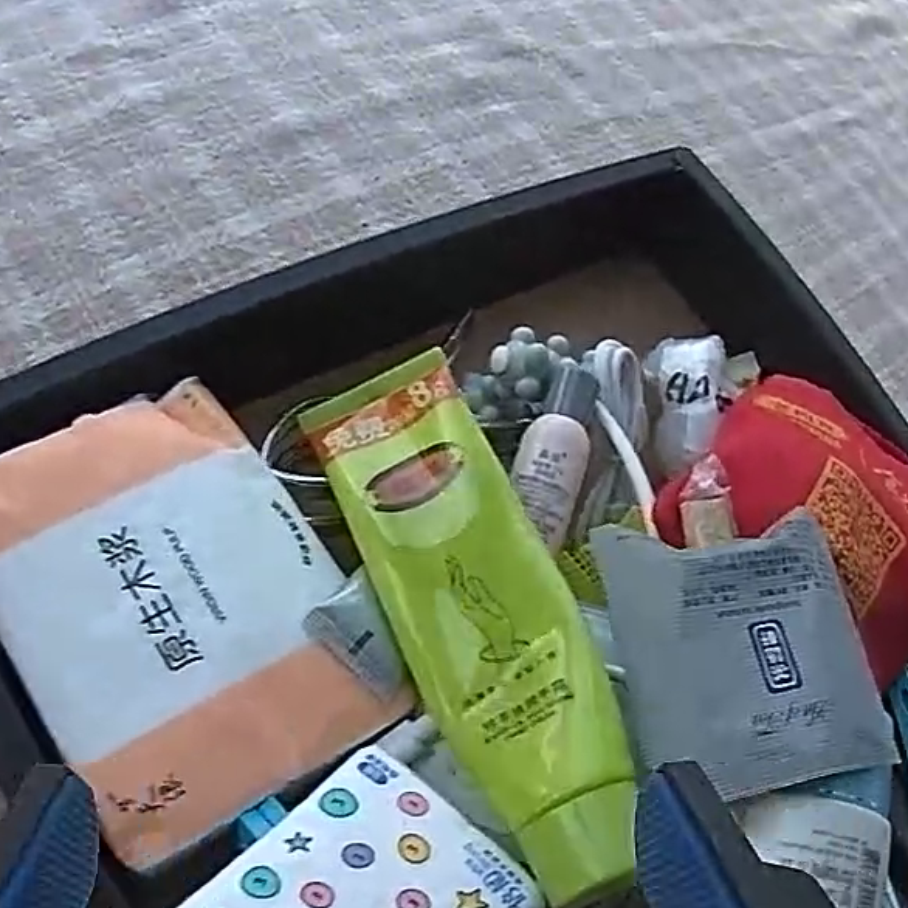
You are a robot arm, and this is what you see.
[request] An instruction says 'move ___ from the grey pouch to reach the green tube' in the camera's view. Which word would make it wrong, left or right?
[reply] right
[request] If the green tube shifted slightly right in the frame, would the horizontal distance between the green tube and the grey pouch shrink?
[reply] yes
